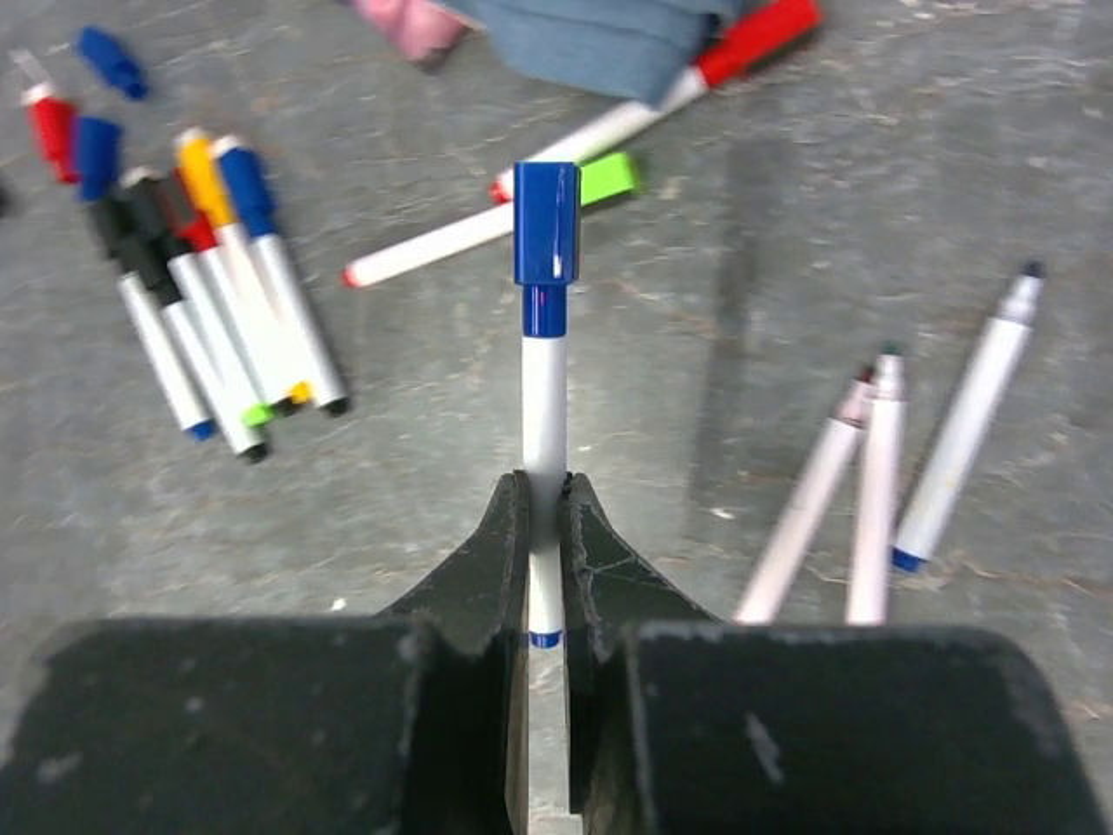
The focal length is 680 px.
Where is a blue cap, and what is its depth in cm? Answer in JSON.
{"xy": [240, 166], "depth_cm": 24.7}
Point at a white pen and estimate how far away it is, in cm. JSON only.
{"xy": [866, 599], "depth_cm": 18.7}
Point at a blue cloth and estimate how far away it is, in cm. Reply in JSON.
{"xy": [613, 47], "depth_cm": 18.4}
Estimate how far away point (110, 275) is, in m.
0.29
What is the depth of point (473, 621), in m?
0.07
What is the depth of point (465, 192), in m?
0.23
